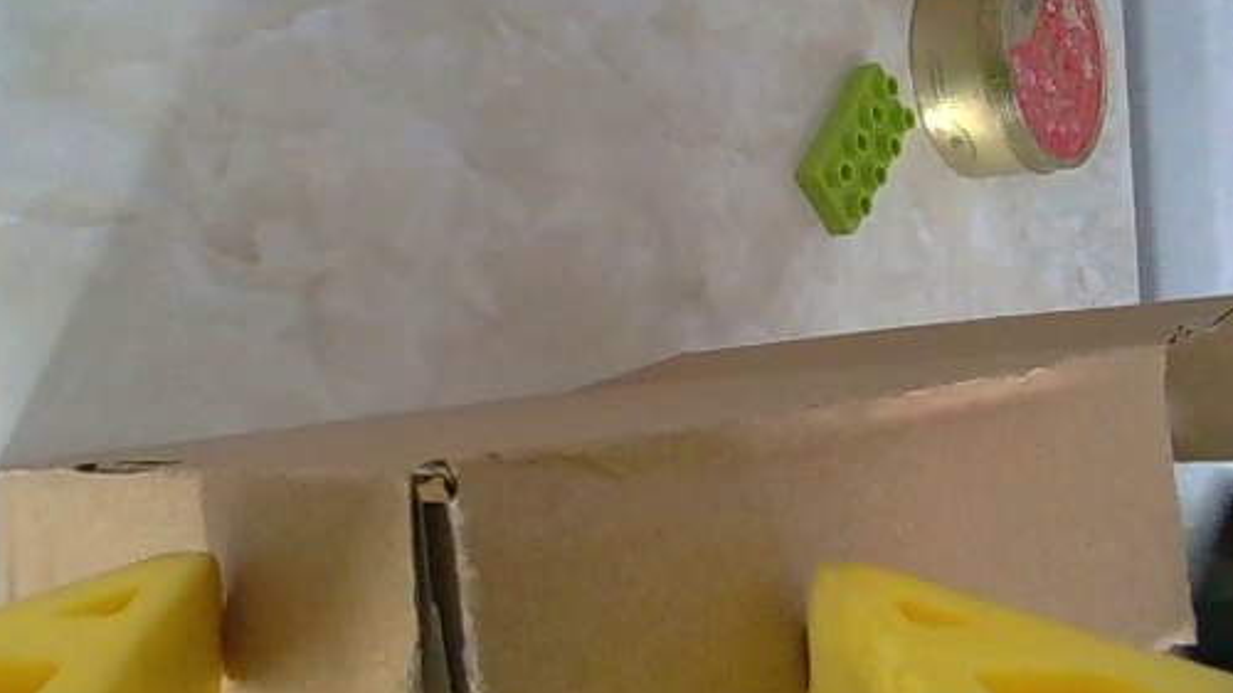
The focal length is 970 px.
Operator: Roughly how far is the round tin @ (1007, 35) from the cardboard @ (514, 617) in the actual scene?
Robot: 0.376 m.
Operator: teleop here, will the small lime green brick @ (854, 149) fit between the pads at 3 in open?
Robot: Yes.
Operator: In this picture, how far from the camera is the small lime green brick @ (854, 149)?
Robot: 0.349 m.
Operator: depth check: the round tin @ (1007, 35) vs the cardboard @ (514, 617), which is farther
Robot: The round tin.
